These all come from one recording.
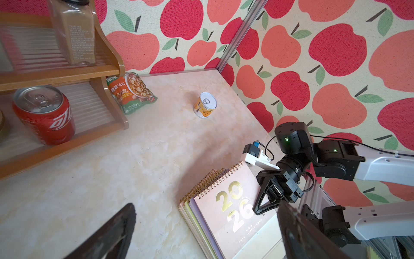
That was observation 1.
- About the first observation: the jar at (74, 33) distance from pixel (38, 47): 8.4 cm.
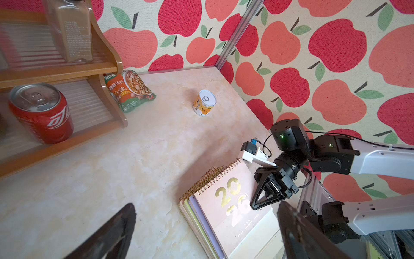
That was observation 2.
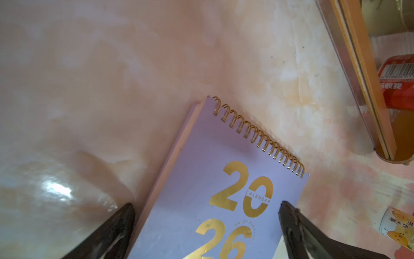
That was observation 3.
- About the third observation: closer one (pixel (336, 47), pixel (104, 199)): Pixel (104, 199).
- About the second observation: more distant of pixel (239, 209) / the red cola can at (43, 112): Pixel (239, 209).
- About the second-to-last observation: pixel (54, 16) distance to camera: 19.7 cm.
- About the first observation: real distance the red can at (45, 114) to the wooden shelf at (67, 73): 6.8 cm.
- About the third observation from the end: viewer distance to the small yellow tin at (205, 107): 52.1 cm.
